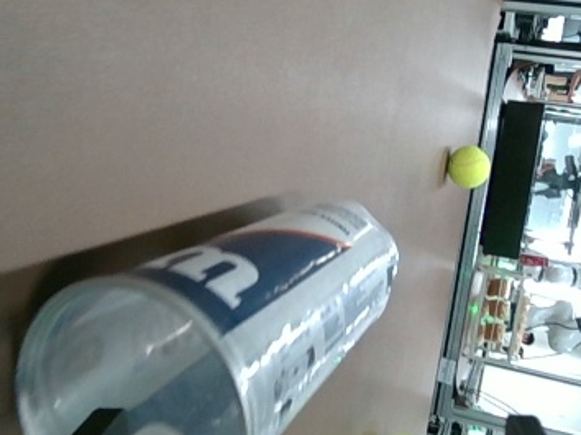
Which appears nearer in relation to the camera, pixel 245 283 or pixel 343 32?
pixel 245 283

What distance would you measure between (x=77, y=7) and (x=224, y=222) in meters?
0.133

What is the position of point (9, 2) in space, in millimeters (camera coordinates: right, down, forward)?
(-71, -55, 169)

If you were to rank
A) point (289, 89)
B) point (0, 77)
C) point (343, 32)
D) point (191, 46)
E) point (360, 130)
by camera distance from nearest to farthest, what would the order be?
point (0, 77) → point (191, 46) → point (289, 89) → point (343, 32) → point (360, 130)

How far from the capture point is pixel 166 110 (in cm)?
24.4

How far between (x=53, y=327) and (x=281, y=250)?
0.083 meters

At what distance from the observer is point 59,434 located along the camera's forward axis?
208 millimetres

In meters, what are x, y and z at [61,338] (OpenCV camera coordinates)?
(-0.070, 0.038, 0.205)

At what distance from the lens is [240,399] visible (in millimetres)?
179

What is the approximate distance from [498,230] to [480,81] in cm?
86.1

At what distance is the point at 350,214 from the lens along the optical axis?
1.047ft

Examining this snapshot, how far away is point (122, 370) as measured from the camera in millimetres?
234

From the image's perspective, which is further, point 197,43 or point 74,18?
point 197,43

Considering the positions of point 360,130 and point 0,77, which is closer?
point 0,77

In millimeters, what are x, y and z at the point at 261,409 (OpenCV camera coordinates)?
(-8, 56, 187)

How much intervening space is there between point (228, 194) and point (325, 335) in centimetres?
9.6

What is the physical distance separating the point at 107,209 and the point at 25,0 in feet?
0.241

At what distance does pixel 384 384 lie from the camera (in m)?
0.812

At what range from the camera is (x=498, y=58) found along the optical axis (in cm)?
187.0

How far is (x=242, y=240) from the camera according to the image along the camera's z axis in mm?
240

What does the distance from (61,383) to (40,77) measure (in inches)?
3.80

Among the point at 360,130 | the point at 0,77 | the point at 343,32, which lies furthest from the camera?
the point at 360,130

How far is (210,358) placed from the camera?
7.10 inches
